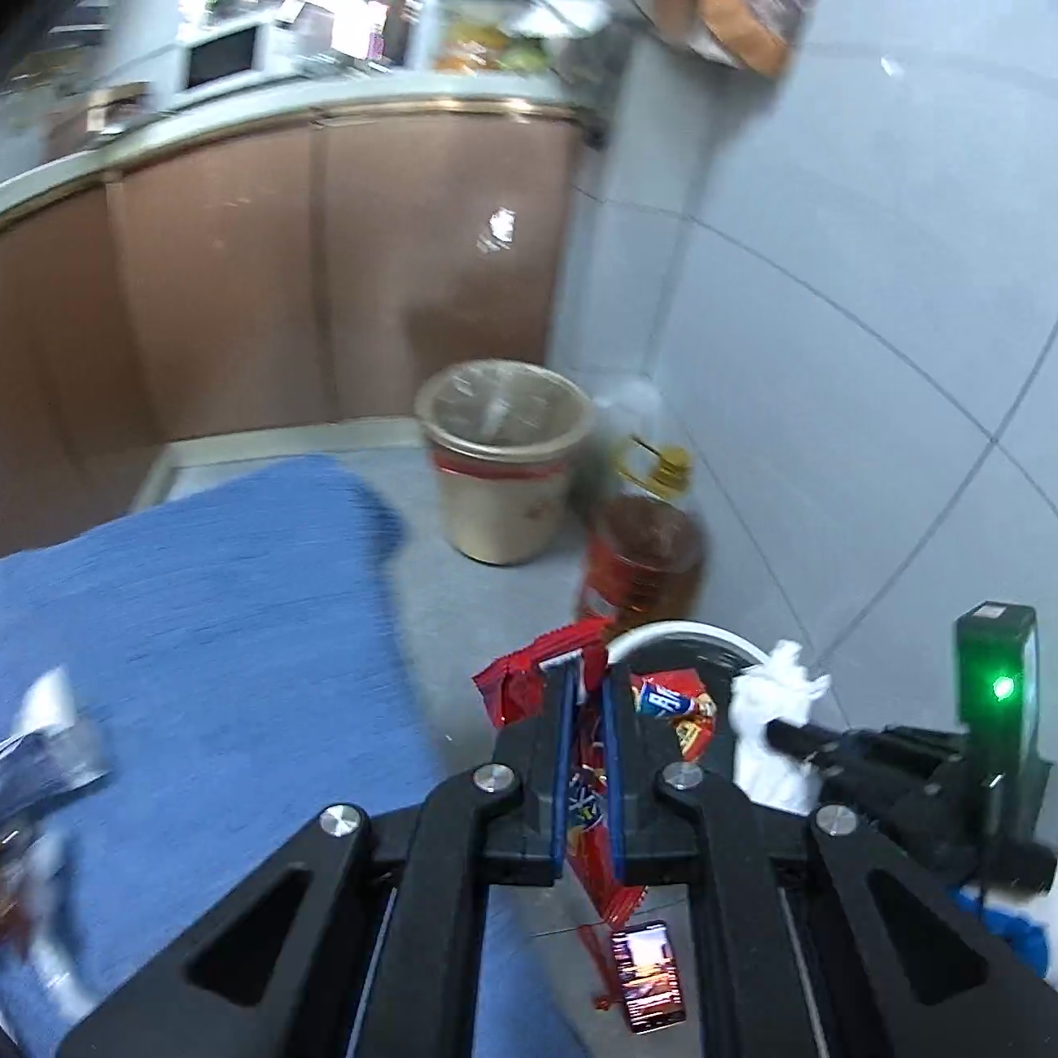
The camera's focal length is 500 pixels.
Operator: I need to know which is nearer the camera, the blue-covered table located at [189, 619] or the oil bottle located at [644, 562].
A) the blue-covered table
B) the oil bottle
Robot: A) the blue-covered table
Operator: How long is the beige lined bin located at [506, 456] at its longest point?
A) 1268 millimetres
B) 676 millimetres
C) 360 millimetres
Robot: C) 360 millimetres
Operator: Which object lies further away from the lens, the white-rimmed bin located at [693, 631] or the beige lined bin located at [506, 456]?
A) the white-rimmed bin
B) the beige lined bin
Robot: B) the beige lined bin
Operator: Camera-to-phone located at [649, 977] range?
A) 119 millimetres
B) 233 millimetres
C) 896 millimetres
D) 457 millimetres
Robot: D) 457 millimetres
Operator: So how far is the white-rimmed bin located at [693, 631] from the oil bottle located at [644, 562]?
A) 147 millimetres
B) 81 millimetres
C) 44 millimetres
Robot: A) 147 millimetres
